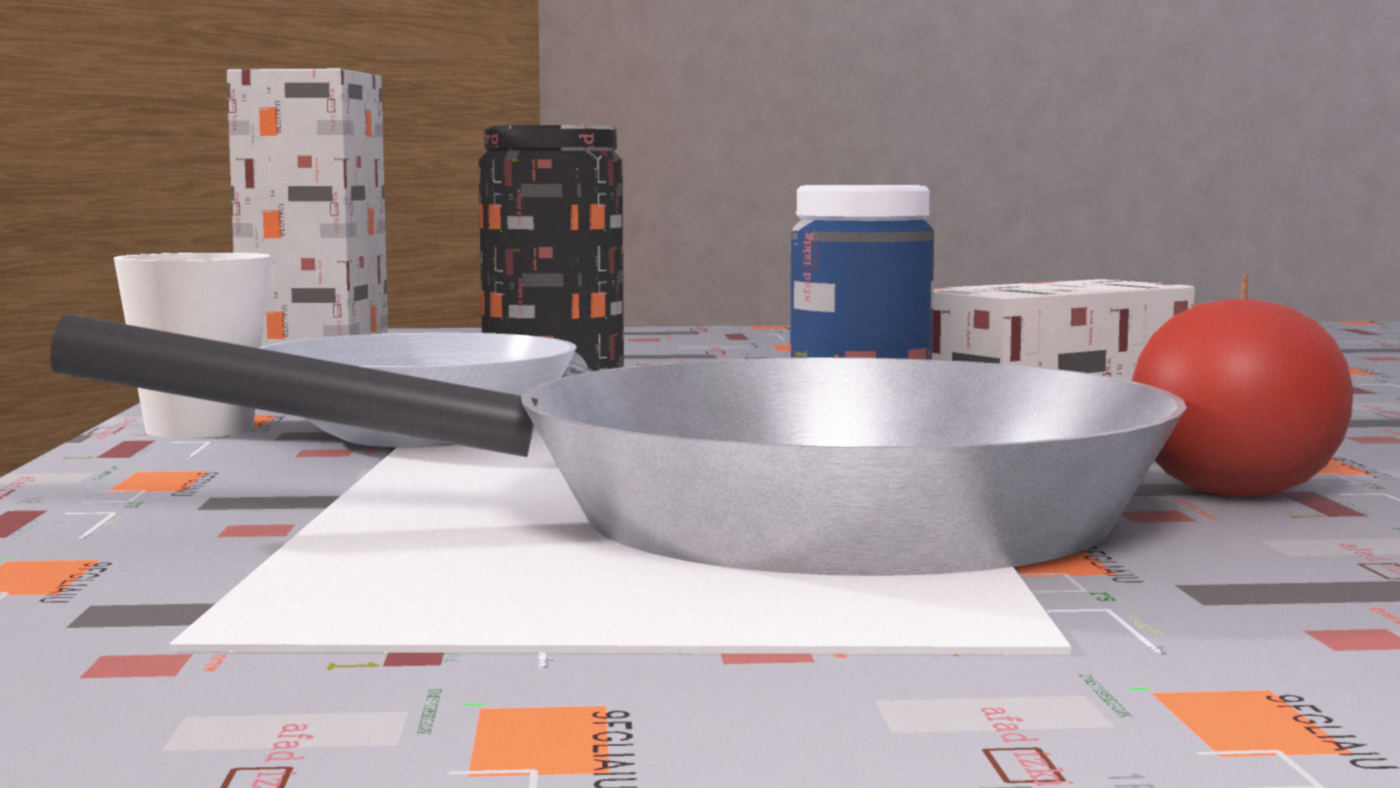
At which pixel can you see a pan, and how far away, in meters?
(734, 481), 0.517 meters

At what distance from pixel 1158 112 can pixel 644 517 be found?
3.369 m

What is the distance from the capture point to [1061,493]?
0.529 metres

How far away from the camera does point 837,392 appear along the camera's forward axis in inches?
28.61

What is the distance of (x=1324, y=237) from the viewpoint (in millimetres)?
3486

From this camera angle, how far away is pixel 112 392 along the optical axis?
3.918 m

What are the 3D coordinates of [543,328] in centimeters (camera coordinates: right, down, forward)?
(-9.2, -3.9, 98.9)

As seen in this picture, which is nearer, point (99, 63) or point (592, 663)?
point (592, 663)

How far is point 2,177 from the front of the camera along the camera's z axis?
366.8 cm

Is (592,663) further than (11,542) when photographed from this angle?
No

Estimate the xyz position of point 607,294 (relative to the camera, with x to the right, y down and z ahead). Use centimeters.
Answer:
(-5.5, -6.0, 100.4)

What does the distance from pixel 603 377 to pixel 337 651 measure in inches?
9.85

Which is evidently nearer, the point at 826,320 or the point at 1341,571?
the point at 1341,571

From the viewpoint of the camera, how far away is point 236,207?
36.55 inches

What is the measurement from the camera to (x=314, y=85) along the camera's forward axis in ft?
2.999

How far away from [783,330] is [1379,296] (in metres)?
2.468

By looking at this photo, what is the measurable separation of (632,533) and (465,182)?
166.93 inches

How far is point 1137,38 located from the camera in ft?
12.148
